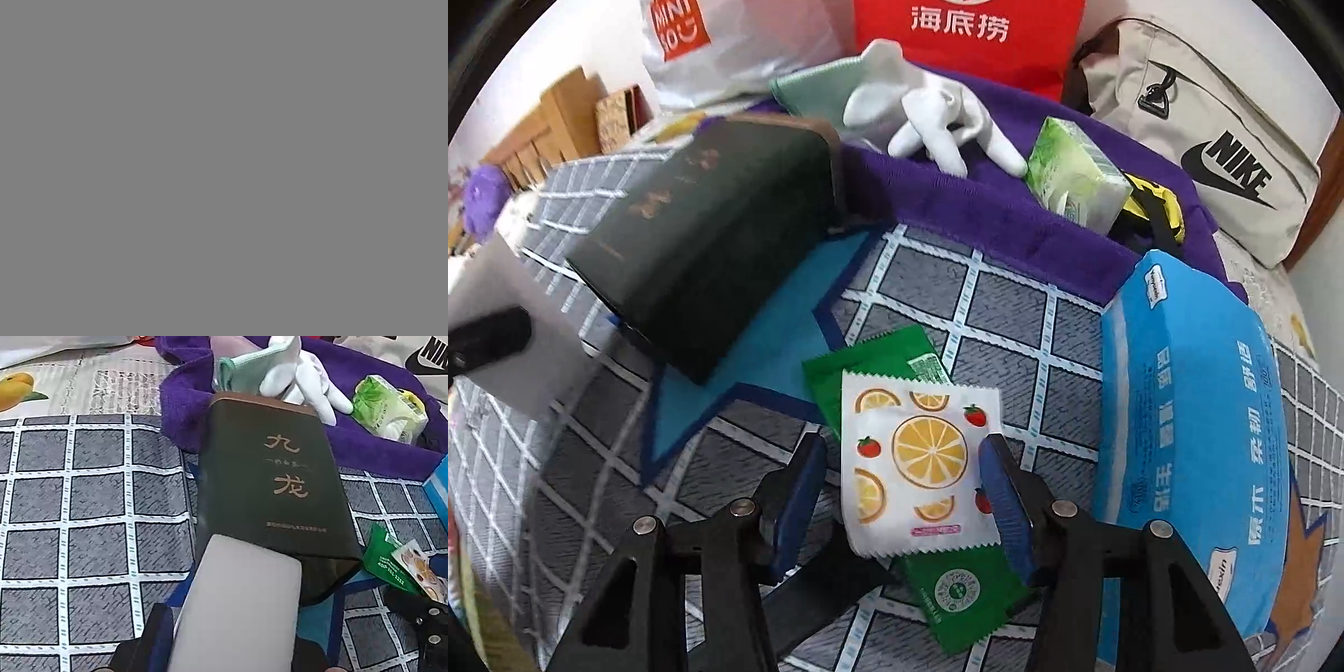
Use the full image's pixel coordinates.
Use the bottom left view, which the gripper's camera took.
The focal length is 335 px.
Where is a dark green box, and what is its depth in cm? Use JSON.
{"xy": [272, 477], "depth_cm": 16.8}
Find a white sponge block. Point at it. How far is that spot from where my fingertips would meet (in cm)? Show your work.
Where the fingertips would meet: at (217, 616), depth ≈ 13.1 cm
White sponge block: at (235, 635), depth ≈ 9.3 cm
Forward = object depth − fingertip depth = 9.3 − 13.1 = -3.8 cm
Right of the fingertips ≈ 0.5 cm
Down from the fingertips ≈ -0.4 cm
Distance = √(forward² + right² + down²) = √((-3.8)² + 0.5² + (-0.4)²) = 3.9 cm
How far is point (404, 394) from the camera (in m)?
0.37
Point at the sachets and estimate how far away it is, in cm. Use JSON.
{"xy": [413, 569], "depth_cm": 22.3}
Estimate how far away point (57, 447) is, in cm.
21.5
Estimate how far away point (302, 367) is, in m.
0.27
